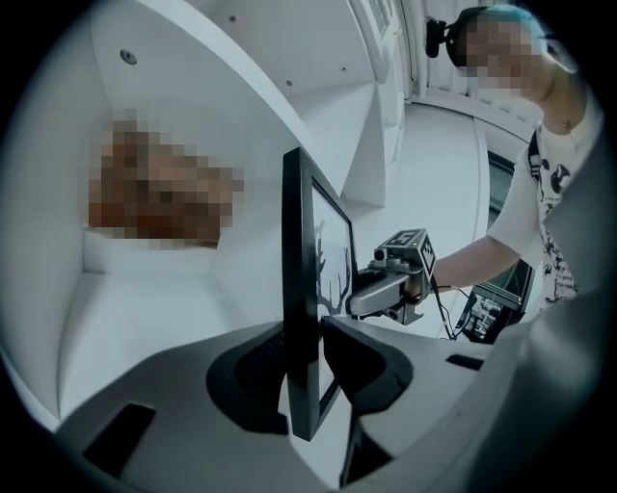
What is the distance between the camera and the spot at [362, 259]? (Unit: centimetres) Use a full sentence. The z-distance from the camera to the spot at [362, 259] is 83.7 centimetres.
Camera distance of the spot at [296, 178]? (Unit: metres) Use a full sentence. The spot at [296, 178] lies at roughly 0.108 metres from the camera.
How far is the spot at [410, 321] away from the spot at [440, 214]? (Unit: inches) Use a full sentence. Measured point to point, the spot at [410, 321] and the spot at [440, 214] are 29.5 inches apart.
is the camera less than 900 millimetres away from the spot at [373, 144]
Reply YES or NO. YES
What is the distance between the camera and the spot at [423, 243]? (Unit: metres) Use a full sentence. Measured from the camera, the spot at [423, 243] is 0.193 metres away.
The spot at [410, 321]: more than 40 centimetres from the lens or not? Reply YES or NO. NO
